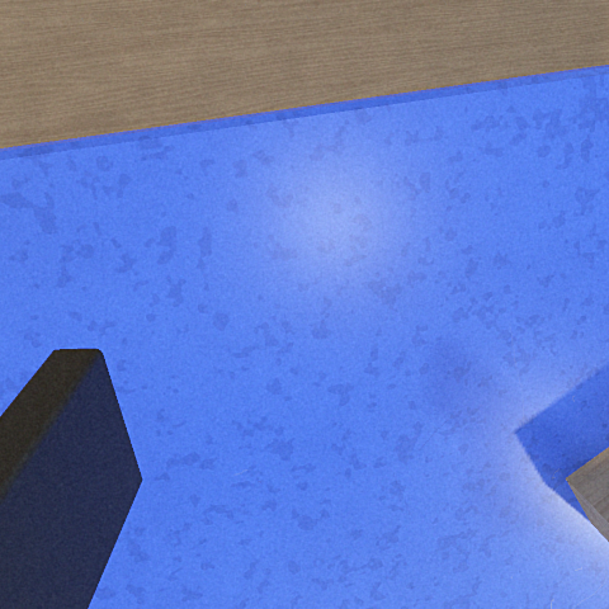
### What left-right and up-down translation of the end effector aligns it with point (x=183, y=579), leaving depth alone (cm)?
To center point (x=183, y=579) on the tool axis, the gripper moves 7 cm left and 13 cm down.

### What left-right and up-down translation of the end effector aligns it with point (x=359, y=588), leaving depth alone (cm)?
To center point (x=359, y=588) on the tool axis, the gripper moves 0 cm left and 16 cm down.

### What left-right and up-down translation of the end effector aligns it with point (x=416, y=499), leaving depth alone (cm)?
To center point (x=416, y=499) on the tool axis, the gripper moves 2 cm right and 12 cm down.

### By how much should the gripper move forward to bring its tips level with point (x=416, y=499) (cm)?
For the fingertips to be even with point (x=416, y=499), the arm must advance 9 cm.

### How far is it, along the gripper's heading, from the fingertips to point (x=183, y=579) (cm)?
Along the gripper's pointing direction, point (x=183, y=579) lies ahead of the fingertips by 7 cm.

